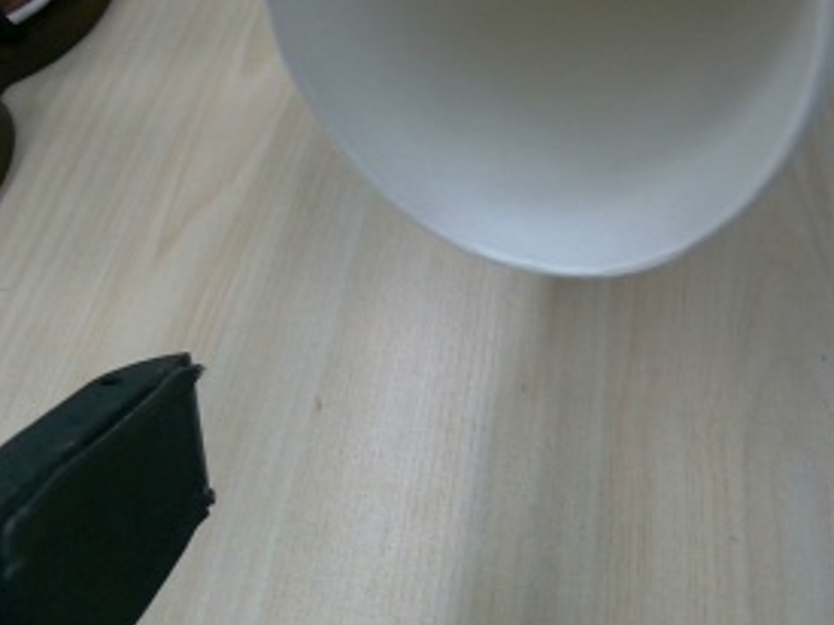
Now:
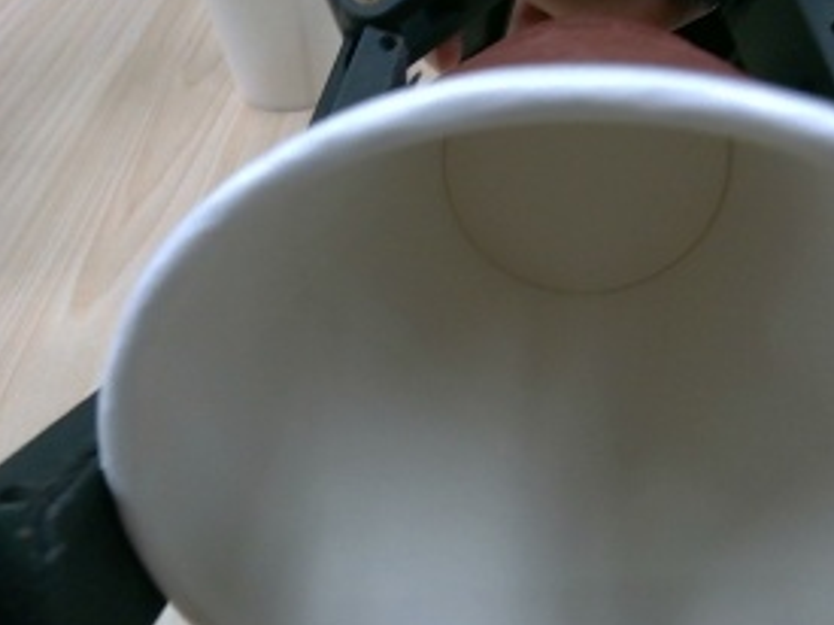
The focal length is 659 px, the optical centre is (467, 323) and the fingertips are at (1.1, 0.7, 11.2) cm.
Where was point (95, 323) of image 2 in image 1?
[263, 82]
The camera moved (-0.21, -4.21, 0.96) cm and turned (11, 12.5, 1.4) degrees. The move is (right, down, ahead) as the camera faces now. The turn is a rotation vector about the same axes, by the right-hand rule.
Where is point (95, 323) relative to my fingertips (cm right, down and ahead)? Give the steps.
Match in image 1: (263, 82)
Lens distortion: small
With the camera's turn undone = (263, 82) rotated by (-11, -12.5, -1.4) degrees = (102, 209)
Parallax in y = 209 − 323 = -114 px
Pixels from centre = 209 − 323 = -114 px
Depth = (focal length × move down − pixels from centre × move ahead) / parallax = (659 × (-4.21) − (-114) × 0.96) / (-114) = (-2774.39 − (-109.44)) / (-114) = -2664.95 / (-114) = 23.4 cm
Right of the camera = (x − centre x) × depth / focal length = (95 − 467) × 23.4 / 659 = -13.2 cm
Down from the camera = (y − centre y) × depth / focal length = (323 − 323) × 23.4 / 659 = 0.0 cm
From the fingertips = (right, down, depth) − fingertips = (-13.2, 0.0, 23.4) − (1.1, 0.7, 11.2) = (-14.3, -0.7, 12.2) cm
Between the fingers? no
